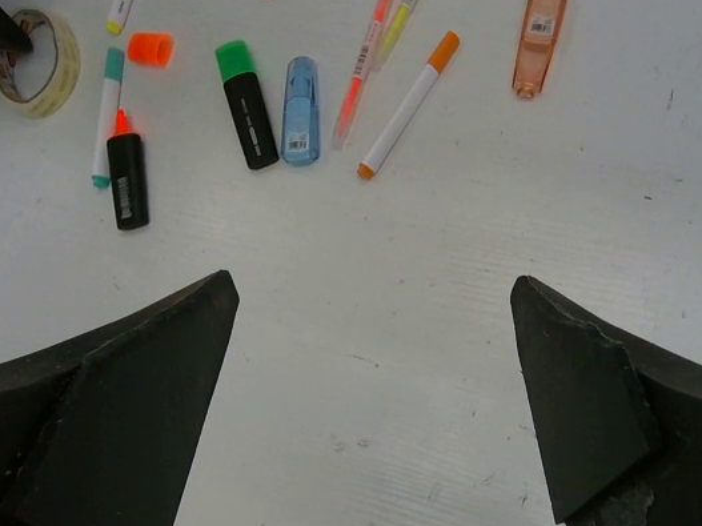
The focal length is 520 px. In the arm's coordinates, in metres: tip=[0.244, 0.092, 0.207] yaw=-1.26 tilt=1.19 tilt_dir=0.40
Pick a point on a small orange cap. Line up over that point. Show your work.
Small orange cap: at (152, 49)
Going straight down, the gripper lands at: (451, 341)
Error right in the picture ≈ -0.237 m
Error up in the picture ≈ 0.235 m
Picture right, in the arm's axes = (cos(yaw), sin(yaw)) = (cos(-1.26), sin(-1.26)) = (0.306, -0.952)
Picture up, in the arm's axes = (-sin(yaw), cos(yaw)) = (0.952, 0.306)
Move = error right × picture right + error up × picture up = -0.237 × (0.306, -0.952) + 0.235 × (0.952, 0.306) = (0.151, 0.298) m
Goal = tip + move = (0.244, 0.092) + (0.151, 0.298) = (0.395, 0.390) m
Distance to move = √(0.151² + 0.298²) = 0.334 m
Lined up before the move (within 0.02 m)? 0.334 ≥ 0.02, so no
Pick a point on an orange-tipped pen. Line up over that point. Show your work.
Orange-tipped pen: at (405, 108)
Going straight down, the gripper lands at: (451, 341)
Error right in the picture ≈ -0.028 m
Error up in the picture ≈ 0.162 m
Picture right, in the arm's axes = (cos(yaw), sin(yaw)) = (cos(-1.26), sin(-1.26)) = (0.306, -0.952)
Picture up, in the arm's axes = (-sin(yaw), cos(yaw)) = (0.952, 0.306)
Move = error right × picture right + error up × picture up = -0.028 × (0.306, -0.952) + 0.162 × (0.952, 0.306) = (0.146, 0.076) m
Goal = tip + move = (0.244, 0.092) + (0.146, 0.076) = (0.390, 0.168) m
Distance to move = √(0.146² + 0.076²) = 0.165 m
Lined up before the move (within 0.02 m)? 0.165 ≥ 0.02, so no
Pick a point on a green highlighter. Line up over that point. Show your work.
Green highlighter: at (245, 100)
Going straight down, the gripper lands at: (451, 341)
Error right in the picture ≈ -0.147 m
Error up in the picture ≈ 0.176 m
Picture right, in the arm's axes = (cos(yaw), sin(yaw)) = (cos(-1.26), sin(-1.26)) = (0.306, -0.952)
Picture up, in the arm's axes = (-sin(yaw), cos(yaw)) = (0.952, 0.306)
Move = error right × picture right + error up × picture up = -0.147 × (0.306, -0.952) + 0.176 × (0.952, 0.306) = (0.123, 0.194) m
Goal = tip + move = (0.244, 0.092) + (0.123, 0.194) = (0.367, 0.286) m
Distance to move = √(0.123² + 0.194²) = 0.230 m
Lined up before the move (within 0.02 m)? 0.230 ≥ 0.02, so no
